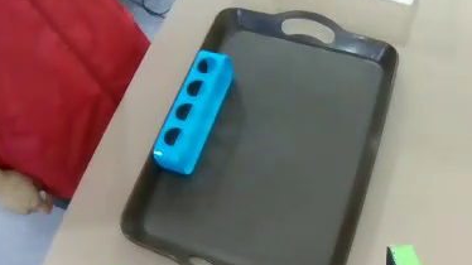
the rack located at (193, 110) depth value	59.8 centimetres.
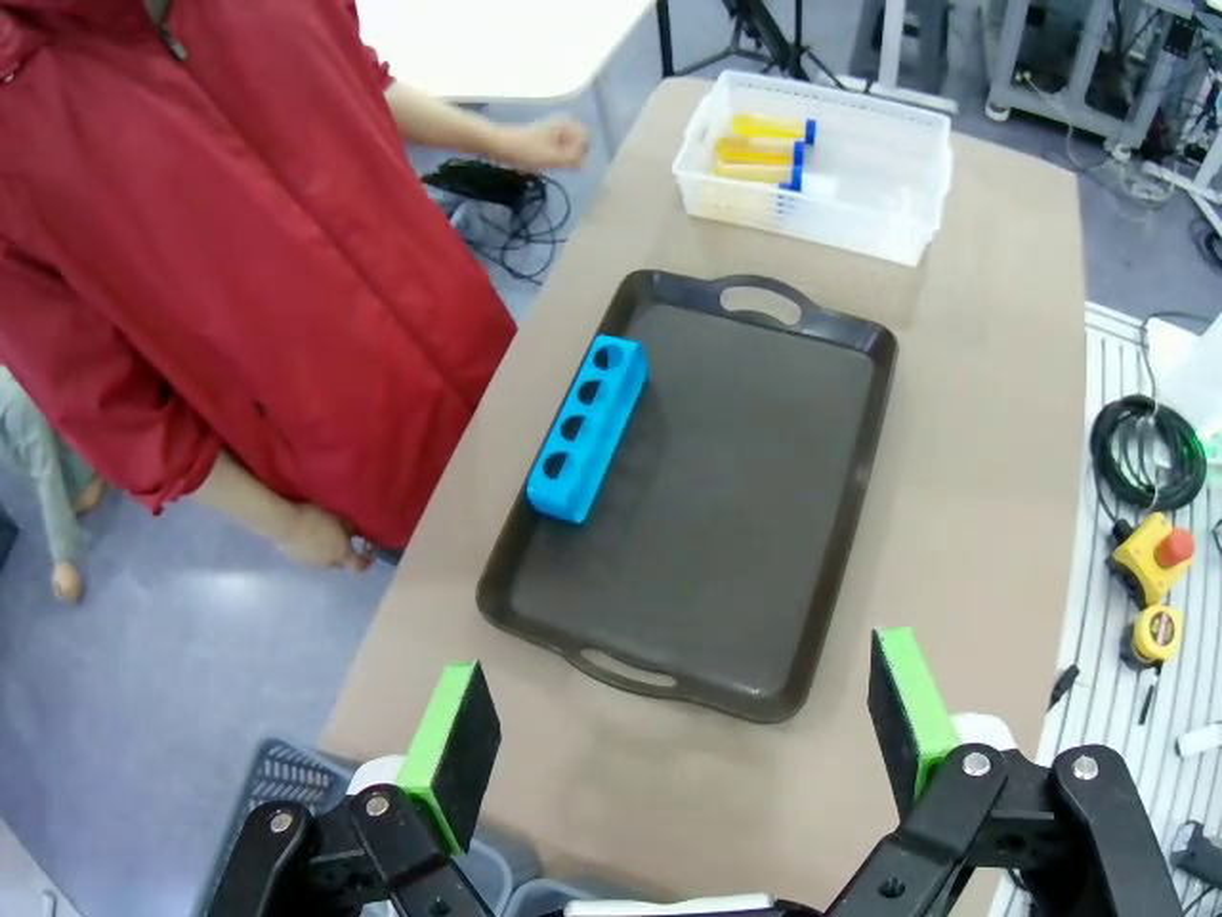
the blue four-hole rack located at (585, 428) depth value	60.9 centimetres.
